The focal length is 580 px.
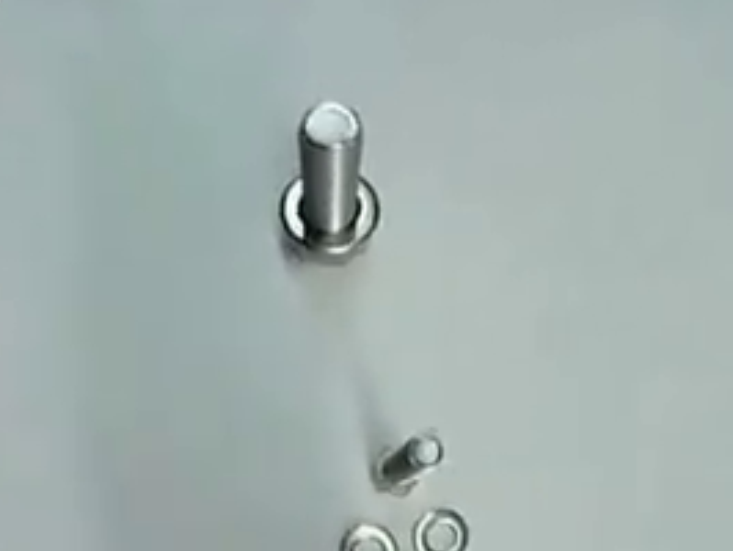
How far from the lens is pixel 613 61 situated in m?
0.293

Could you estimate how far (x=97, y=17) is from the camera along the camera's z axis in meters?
0.285

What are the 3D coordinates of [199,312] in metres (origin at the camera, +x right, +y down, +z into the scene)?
(-0.063, 0.014, 0.216)

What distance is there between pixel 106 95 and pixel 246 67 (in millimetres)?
71

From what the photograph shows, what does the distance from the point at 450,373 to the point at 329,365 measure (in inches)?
1.78

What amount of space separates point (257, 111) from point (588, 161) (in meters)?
0.156

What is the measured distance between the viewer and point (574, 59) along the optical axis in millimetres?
290

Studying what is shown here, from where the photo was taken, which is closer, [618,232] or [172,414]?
[172,414]

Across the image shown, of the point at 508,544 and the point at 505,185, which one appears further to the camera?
the point at 505,185

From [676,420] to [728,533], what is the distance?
5.7 cm

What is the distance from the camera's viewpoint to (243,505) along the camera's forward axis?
189 mm

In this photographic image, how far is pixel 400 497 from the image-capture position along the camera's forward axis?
7.64 inches

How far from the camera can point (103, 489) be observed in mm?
186

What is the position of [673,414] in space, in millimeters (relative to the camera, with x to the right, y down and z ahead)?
(130, 53, 214)

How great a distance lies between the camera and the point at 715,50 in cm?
31.4

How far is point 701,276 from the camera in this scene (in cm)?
24.2

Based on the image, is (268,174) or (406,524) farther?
(268,174)
